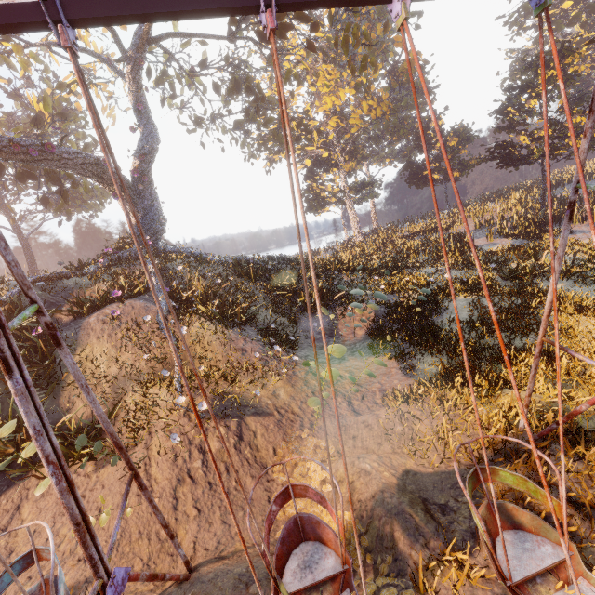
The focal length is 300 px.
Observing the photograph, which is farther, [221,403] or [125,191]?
[221,403]

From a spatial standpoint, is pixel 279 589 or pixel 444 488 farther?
pixel 444 488

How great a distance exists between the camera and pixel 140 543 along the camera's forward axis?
18.2 ft

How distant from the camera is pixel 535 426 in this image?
573 cm

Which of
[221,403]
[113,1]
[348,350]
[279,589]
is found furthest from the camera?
[348,350]

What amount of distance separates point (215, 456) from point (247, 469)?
2.55 feet

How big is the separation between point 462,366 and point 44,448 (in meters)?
9.65

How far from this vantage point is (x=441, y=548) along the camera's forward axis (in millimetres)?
4156

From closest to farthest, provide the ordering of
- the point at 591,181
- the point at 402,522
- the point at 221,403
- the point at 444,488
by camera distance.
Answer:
the point at 402,522 < the point at 444,488 < the point at 221,403 < the point at 591,181

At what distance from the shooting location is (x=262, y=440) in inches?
274

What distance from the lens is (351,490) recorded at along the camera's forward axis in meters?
5.41

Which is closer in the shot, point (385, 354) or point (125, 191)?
point (125, 191)

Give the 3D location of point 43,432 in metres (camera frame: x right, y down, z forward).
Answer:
(-1.96, 1.04, 2.30)

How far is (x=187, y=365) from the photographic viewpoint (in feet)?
29.5

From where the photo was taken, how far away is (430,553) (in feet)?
13.6

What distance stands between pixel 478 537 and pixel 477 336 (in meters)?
7.40

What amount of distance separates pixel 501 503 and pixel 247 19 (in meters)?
26.3

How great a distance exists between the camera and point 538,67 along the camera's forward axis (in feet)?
70.8

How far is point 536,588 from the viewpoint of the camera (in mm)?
3420

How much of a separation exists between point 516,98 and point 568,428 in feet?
88.9

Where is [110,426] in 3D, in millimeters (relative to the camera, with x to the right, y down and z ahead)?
(-2048, 1407, 3252)

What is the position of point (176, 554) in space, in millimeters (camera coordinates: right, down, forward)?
(-2198, 4658, 5391)

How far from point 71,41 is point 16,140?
46.9ft
